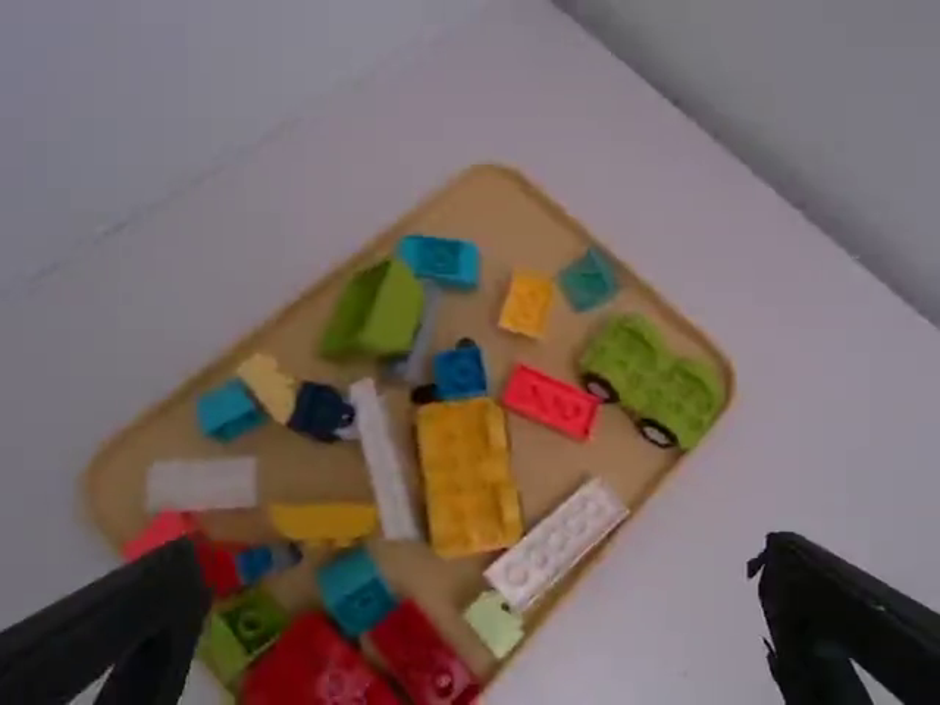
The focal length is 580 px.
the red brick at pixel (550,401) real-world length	6.5cm
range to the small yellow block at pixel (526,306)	40.5cm
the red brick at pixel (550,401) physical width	3.3cm
